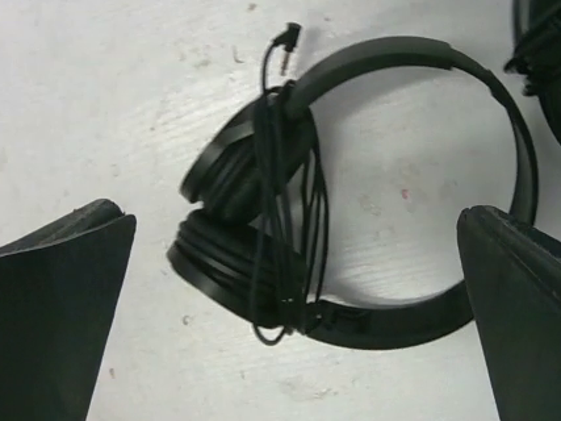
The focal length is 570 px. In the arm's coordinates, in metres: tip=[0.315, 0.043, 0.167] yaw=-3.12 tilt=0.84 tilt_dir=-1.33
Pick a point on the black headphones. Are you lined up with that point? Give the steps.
Black headphones: at (231, 257)
Where the gripper would land if lowered vertically: (367, 158)
Gap right in the picture ≈ -0.053 m
Gap up in the picture ≈ -0.040 m
Picture right, in the arm's axes = (cos(yaw), sin(yaw)) = (cos(-3.12), sin(-3.12)) = (-1.000, -0.022)
Picture up, in the arm's axes = (-sin(yaw), cos(yaw)) = (0.022, -1.000)
Move = gap right × picture right + gap up × picture up = -0.053 × (-1.000, -0.022) + (-0.040) × (0.022, -1.000) = (0.052, 0.041) m
Target = tip + move = (0.315, 0.043) + (0.052, 0.041) = (0.367, 0.084) m
Length of the move = √(0.052² + 0.041²) = 0.066 m
Lined up (within 0.02 m)? 0.066 ≥ 0.02, so no
